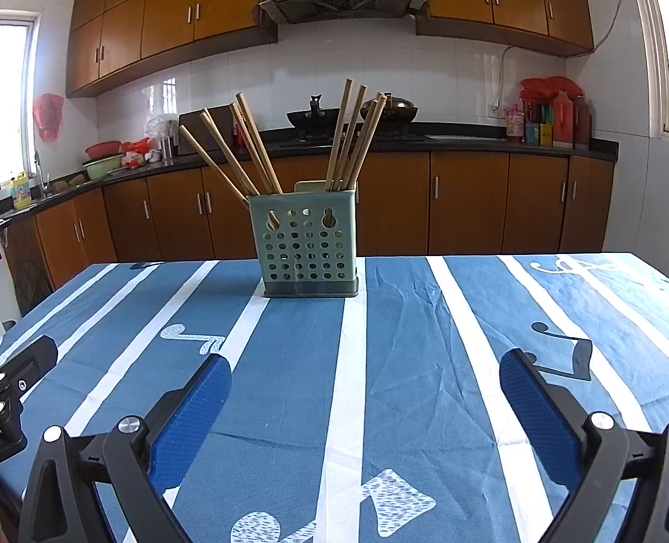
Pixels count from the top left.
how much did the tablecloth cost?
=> i can't tell its price from the photo.
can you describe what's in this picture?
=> a kitchen with a table covered in a striped cloth with music notes, a holder full of chopsticks on it, and dark gripper arms with blue pads in the foreground.
Camera-to-pale green perforated utensil holder near [306, 251] range in m?
=> ~0.41 m
If I'm looking through this camera, how far away is pixel [192, 469] in m?
=> ~0.20 m
what is distance of pixel [269, 128] to the camera
In m, please.
=> ~1.95 m
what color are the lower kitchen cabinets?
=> brown
Pixel [212, 438] and pixel [166, 51]: which one is nearer to the camera?
=> pixel [212, 438]
